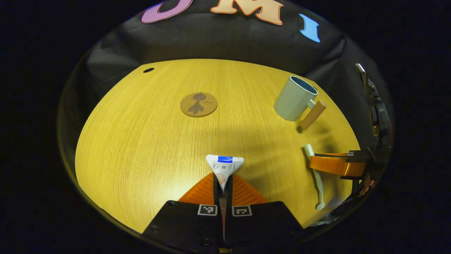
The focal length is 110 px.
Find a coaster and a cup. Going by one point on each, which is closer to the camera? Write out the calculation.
Coaster: pixel (199, 103), depth ≈ 24.3 cm
Cup: pixel (298, 94), depth ≈ 19.4 cm
Depths: 19.4 < 24.3
Closer: cup
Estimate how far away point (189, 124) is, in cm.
21.1
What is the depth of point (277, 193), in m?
0.146
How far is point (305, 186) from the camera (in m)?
0.153
